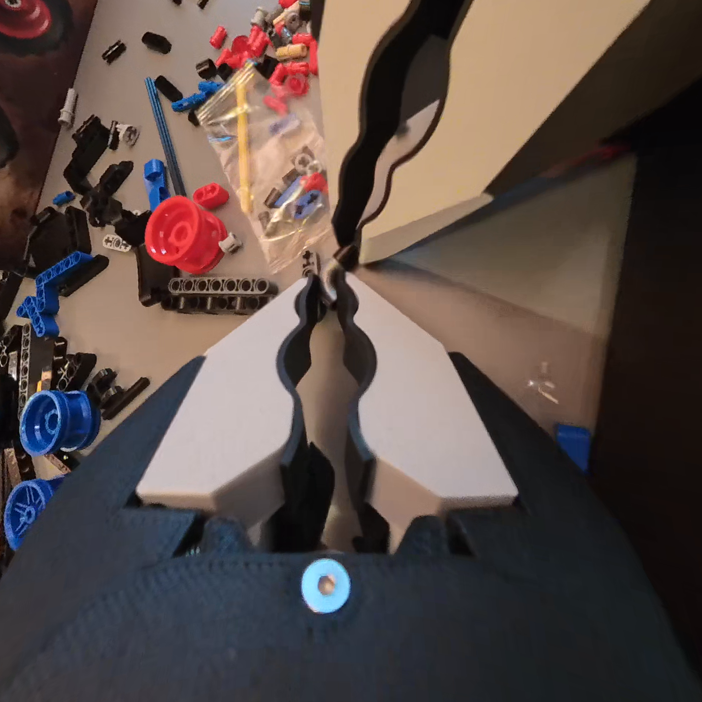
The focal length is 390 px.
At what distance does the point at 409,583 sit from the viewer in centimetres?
5.3

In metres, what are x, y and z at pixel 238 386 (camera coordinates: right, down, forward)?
(-0.025, 0.007, 0.085)

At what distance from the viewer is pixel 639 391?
107 millimetres

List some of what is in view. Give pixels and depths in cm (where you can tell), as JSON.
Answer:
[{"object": "red wheel hub", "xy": [183, 234], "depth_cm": 17.1}, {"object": "small grey angled connector", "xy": [311, 265]}]

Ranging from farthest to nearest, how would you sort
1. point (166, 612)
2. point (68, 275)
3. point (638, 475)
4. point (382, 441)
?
point (68, 275)
point (638, 475)
point (382, 441)
point (166, 612)

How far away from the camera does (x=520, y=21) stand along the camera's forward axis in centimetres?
6.7

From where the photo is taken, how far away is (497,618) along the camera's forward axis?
51 mm

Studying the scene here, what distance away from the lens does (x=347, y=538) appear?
144mm

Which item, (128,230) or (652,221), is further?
(128,230)

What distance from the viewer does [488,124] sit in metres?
0.081

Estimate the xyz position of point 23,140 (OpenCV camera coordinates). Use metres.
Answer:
(-0.201, -0.129, 0.213)

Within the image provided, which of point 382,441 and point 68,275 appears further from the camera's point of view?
point 68,275

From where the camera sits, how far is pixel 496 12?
0.224 feet

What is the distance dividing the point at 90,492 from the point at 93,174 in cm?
22.8

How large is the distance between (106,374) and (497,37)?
0.660ft

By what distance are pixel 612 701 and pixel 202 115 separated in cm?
23.6

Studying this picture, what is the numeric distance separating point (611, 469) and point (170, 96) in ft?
0.822

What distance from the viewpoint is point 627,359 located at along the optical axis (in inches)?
4.35
